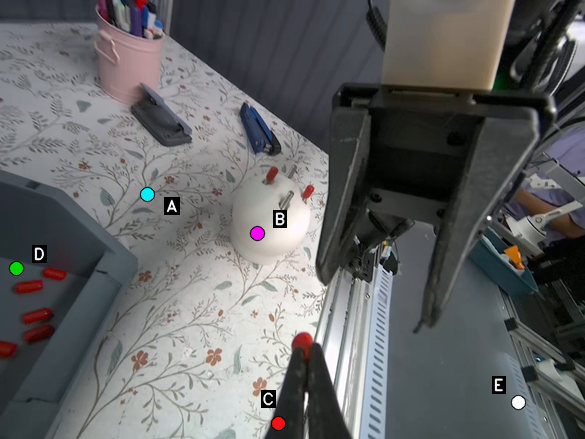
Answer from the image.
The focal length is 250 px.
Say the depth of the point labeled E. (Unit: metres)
Approximately 0.474 meters.
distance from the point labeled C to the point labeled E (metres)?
roughly 0.681 meters
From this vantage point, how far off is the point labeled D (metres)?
Roughly 0.258 meters.
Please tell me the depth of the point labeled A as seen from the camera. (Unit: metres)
I'd estimate 0.377 meters.
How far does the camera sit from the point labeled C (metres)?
0.062 meters.
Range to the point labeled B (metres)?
That's 0.339 meters.
